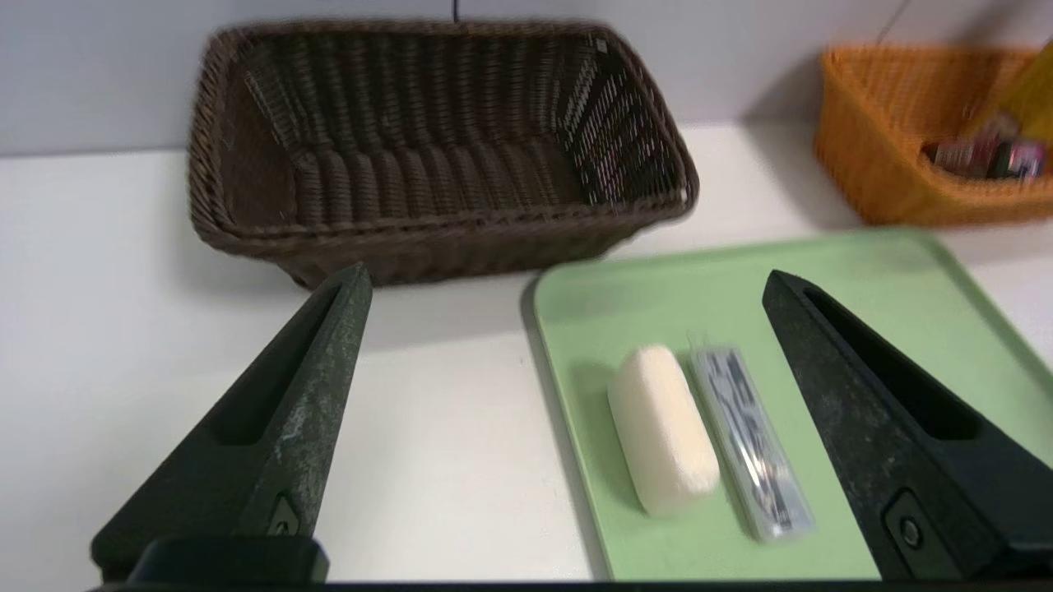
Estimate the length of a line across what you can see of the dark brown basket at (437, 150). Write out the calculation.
True size ≈ 29.6 cm
Edges: (189, 159), (679, 136)
Size in pixels = sqrt((679 - 189)^2 + (159 - 136)^2) = 491 px
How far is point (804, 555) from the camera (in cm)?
31.1
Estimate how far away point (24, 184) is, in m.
0.39
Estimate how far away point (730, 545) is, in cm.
30.9
